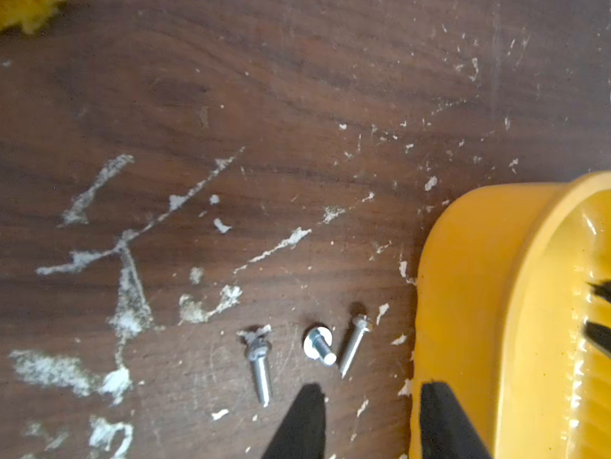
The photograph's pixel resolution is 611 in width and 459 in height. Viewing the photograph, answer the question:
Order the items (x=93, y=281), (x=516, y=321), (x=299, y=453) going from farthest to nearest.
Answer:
1. (x=93, y=281)
2. (x=516, y=321)
3. (x=299, y=453)

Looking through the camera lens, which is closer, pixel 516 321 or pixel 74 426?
pixel 516 321

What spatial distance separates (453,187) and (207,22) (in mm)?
121

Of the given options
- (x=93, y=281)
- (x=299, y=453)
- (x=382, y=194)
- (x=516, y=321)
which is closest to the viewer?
(x=299, y=453)

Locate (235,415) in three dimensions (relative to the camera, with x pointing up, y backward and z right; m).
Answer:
(-0.065, -0.152, -0.025)

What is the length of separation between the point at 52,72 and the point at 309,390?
0.356 ft

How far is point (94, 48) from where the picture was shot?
4.53 inches

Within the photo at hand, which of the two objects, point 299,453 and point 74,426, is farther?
point 74,426

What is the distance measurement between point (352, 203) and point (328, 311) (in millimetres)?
43

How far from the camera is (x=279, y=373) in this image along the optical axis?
15.5 centimetres

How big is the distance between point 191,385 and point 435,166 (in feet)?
0.421

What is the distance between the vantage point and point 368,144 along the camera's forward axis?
148 mm

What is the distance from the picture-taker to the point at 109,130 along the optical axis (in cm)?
12.1

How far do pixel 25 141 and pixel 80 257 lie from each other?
34 mm

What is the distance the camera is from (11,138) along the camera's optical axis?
114 mm

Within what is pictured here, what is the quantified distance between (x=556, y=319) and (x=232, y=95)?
21.9 centimetres

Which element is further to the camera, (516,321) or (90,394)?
(90,394)

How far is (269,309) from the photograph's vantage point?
148 millimetres

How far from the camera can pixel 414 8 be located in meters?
0.143

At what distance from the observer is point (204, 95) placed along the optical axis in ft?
0.414

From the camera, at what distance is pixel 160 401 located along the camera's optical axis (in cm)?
14.2

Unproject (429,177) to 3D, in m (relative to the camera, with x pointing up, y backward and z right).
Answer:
(0.023, -0.161, 0.058)

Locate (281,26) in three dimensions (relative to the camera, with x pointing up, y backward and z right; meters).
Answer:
(0.069, -0.129, -0.008)
